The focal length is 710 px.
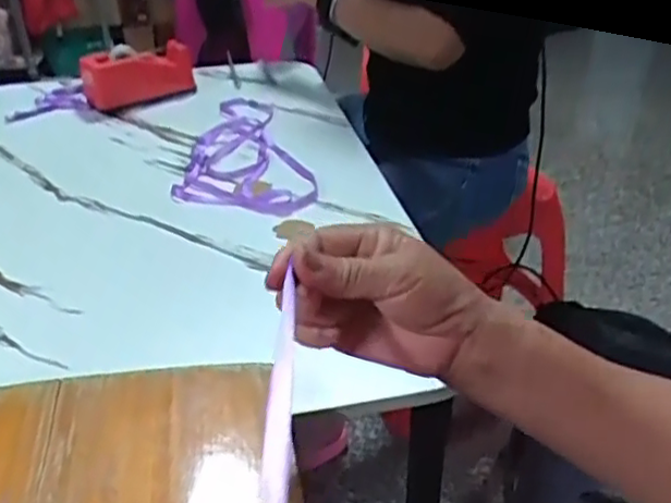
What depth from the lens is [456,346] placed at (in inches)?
15.33

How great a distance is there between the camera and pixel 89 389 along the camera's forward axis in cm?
45.3

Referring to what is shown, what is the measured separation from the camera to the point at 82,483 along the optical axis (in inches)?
15.43

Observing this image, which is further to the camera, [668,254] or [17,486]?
[668,254]

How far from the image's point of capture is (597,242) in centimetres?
219.7

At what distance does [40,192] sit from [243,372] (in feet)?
1.495

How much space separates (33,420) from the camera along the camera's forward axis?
16.94 inches

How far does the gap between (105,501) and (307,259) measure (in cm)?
17.3

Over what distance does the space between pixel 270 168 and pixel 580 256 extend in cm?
155.7

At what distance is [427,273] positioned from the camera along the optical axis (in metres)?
0.380

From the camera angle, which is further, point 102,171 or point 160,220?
point 102,171

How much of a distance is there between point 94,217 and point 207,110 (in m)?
0.288

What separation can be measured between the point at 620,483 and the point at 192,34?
8.618ft

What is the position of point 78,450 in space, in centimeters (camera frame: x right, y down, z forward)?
(-15.0, 11.6, 41.3)

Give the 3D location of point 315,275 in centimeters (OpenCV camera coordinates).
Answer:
(-1.0, 1.3, 36.2)

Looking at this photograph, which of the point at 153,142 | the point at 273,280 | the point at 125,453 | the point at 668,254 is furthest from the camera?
the point at 668,254

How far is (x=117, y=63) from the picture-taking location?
99.0 cm

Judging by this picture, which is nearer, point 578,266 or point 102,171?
point 102,171

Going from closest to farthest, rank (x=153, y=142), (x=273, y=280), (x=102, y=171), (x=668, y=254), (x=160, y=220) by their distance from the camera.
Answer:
(x=273, y=280)
(x=160, y=220)
(x=102, y=171)
(x=153, y=142)
(x=668, y=254)

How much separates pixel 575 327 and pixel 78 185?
0.711 m

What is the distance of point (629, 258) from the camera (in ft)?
6.480

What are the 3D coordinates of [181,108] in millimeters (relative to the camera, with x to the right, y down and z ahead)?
(-217, -202, 997)

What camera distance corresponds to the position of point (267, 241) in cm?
70.5
